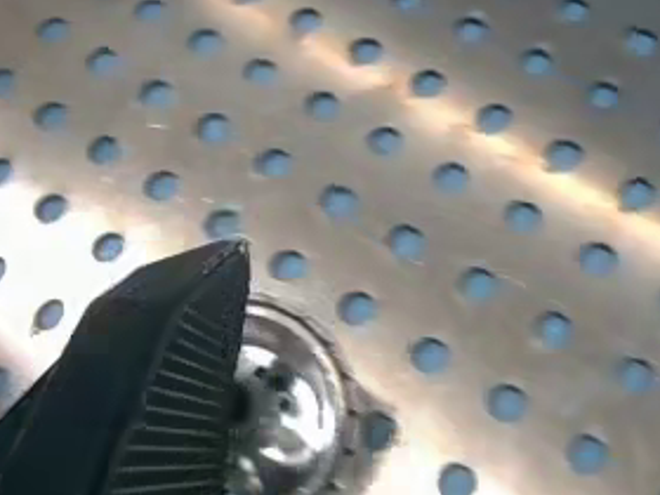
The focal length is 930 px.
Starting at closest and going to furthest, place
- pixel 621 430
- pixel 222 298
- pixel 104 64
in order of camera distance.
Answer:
pixel 222 298
pixel 621 430
pixel 104 64

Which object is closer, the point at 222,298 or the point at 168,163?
the point at 222,298

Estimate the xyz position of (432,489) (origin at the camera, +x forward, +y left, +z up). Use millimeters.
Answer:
(164, -18, -41)

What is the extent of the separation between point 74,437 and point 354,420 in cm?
10.5

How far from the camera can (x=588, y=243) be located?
0.587 ft

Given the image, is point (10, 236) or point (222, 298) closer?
point (222, 298)

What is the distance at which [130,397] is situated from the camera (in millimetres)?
72

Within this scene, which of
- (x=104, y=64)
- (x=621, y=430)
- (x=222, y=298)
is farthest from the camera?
(x=104, y=64)

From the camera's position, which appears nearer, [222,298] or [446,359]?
[222,298]

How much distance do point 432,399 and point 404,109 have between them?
0.06m

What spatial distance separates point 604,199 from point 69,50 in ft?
0.40

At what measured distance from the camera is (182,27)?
0.21 metres

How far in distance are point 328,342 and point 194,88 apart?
67 mm

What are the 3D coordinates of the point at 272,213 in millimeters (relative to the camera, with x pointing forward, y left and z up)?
(190, 11, 7)

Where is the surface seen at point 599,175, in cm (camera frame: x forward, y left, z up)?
(18.5, -5.4, 1.5)

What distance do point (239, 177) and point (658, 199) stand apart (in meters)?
0.09

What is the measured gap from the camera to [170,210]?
19.3 cm

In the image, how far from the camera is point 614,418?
16.5 cm

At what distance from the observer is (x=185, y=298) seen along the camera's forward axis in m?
0.08

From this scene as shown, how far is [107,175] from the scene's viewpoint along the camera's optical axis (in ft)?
0.65

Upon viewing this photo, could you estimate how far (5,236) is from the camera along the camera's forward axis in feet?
0.64

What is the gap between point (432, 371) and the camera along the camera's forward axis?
0.565 feet

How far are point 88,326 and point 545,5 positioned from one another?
15.1 centimetres
